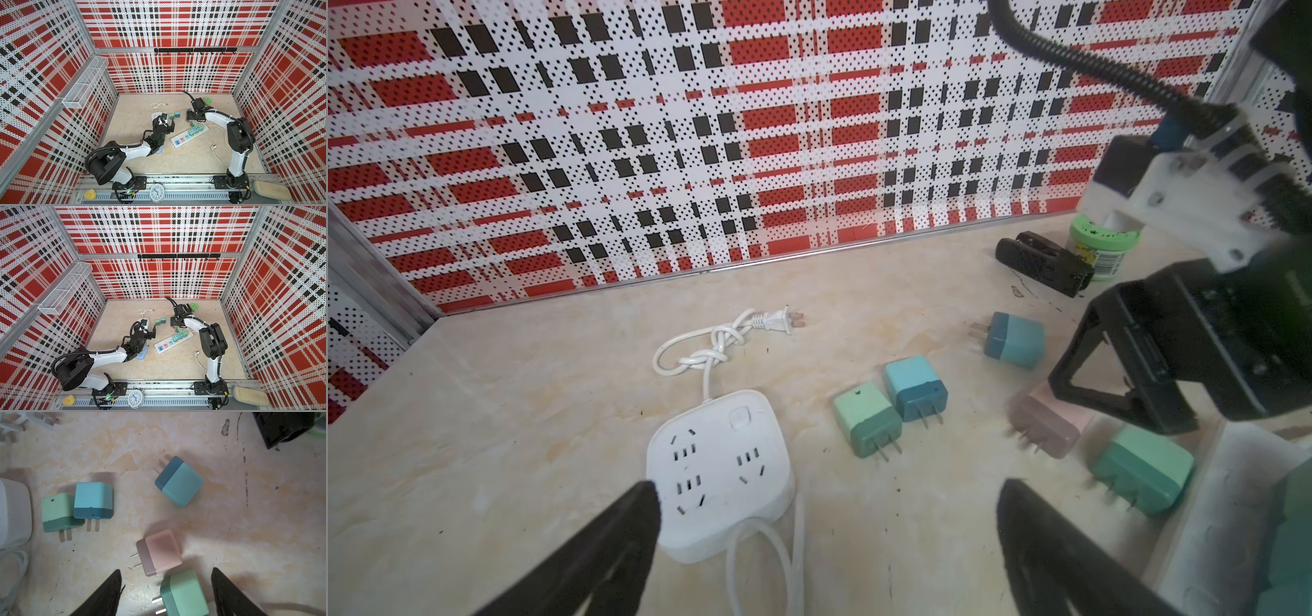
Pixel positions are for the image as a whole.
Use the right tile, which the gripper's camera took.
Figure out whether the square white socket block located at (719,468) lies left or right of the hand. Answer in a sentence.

To line up with the square white socket block located at (719,468), the gripper must shift left.

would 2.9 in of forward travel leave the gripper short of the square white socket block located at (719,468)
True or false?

True.

